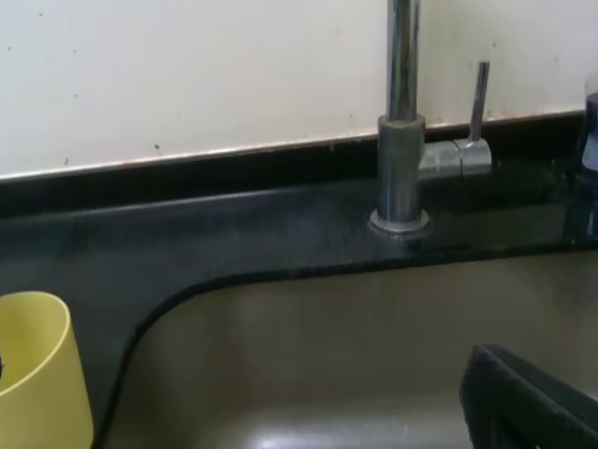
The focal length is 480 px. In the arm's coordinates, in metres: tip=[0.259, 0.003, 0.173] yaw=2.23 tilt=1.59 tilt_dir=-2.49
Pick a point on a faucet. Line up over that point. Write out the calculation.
Faucet: at (413, 161)
Going straight down, the gripper lands: below the image
Gap right in the image ≈ 0.128 m
Gap up in the image ≈ 0.287 m
Image right, in the arm's axes = (cos(yaw), sin(yaw)) = (cos(2.23), sin(2.23)) = (-0.612, 0.790)
Image up, in the arm's axes = (-sin(yaw), cos(yaw)) = (-0.790, -0.612)
Move = gap right × image right + gap up × image up = 0.128 × (-0.612, 0.790) + 0.287 × (-0.790, -0.612) = (-0.305, -0.075) m
Goal = tip + move = (0.259, 0.003) + (-0.305, -0.075) = (-0.046, -0.072) m
Distance to move = √((-0.305)² + (-0.075)²) = 0.314 m
Lined up before moving (within 0.02 m)? 0.314 ≥ 0.02, so no
